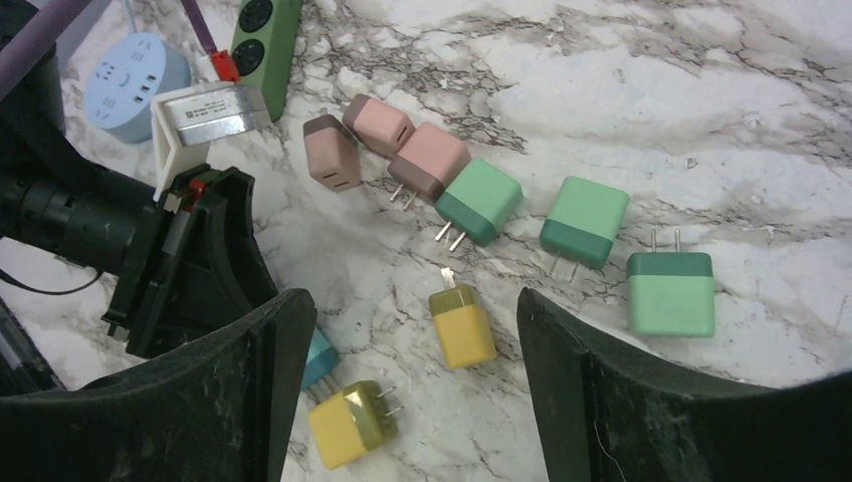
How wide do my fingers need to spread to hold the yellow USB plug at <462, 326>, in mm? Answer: 30
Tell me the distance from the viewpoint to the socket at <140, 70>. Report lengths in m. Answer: 0.424
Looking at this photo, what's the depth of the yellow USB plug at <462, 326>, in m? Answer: 0.249
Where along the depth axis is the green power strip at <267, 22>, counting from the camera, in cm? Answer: 38.1
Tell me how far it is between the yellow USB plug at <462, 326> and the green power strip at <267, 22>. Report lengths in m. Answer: 0.319
